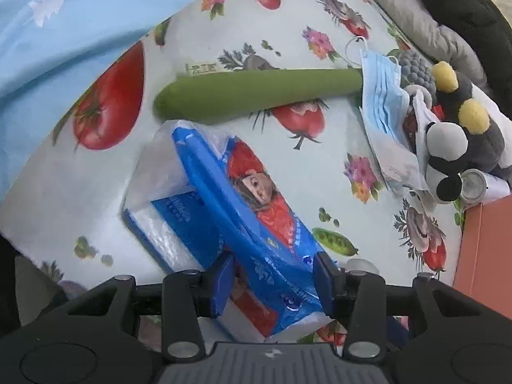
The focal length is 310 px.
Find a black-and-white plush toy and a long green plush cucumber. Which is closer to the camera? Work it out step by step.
Black-and-white plush toy: pixel (460, 138), depth ≈ 34.0 cm
Long green plush cucumber: pixel (255, 93), depth ≈ 23.8 cm
Depths: 23.8 < 34.0
Closer: long green plush cucumber
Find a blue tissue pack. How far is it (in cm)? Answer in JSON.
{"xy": [243, 216], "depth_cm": 14.8}
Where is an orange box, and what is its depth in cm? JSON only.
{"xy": [501, 258], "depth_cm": 32.3}
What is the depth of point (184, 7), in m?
0.184
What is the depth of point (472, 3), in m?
0.541
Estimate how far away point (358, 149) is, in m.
0.329
